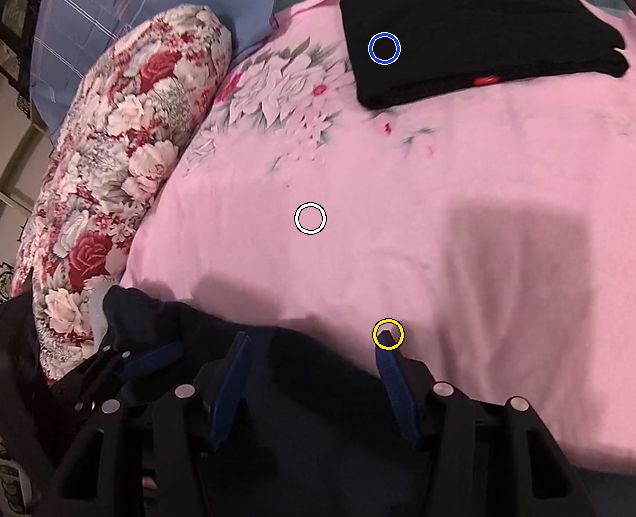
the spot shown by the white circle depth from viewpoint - 0.187 m
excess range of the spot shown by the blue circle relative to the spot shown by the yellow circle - 0.069 m
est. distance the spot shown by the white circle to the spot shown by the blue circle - 0.165 m
